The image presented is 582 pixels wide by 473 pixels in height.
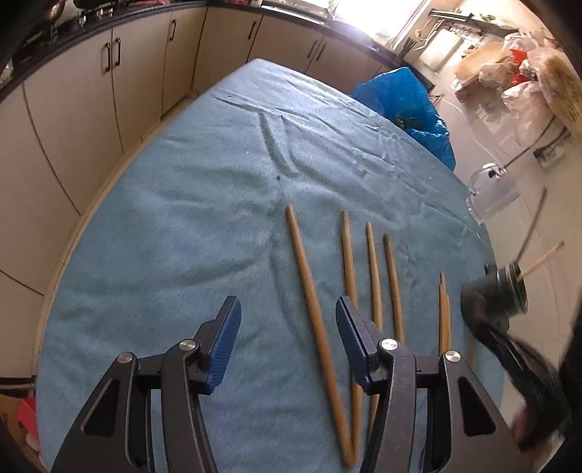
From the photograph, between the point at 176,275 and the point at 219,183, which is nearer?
the point at 176,275

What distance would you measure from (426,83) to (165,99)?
163.2 cm

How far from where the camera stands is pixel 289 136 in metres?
0.25

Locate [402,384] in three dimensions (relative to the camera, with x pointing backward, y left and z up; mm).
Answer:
(-54, -36, -45)

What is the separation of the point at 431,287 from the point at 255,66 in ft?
1.54

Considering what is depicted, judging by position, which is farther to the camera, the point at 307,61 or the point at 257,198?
the point at 307,61

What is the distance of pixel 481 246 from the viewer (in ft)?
1.21

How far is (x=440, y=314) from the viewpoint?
0.737 feet

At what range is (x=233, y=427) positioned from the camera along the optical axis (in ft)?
0.35

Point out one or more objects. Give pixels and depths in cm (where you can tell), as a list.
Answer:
- desk [164,226]: 14.9 cm
- long chopstick [313,309]: 16.5 cm
- blue bag [404,106]: 58.7 cm
- glass mug [491,193]

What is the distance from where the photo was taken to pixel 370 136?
34.0cm

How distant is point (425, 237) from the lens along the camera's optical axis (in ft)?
0.90

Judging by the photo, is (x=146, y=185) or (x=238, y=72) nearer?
(x=146, y=185)

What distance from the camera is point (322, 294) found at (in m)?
0.18

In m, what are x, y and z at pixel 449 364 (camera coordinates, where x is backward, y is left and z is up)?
(-0.058, -0.060, -0.045)

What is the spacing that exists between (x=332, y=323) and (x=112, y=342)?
16.4cm

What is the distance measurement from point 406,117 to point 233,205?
30.45 inches

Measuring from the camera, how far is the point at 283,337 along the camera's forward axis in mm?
150
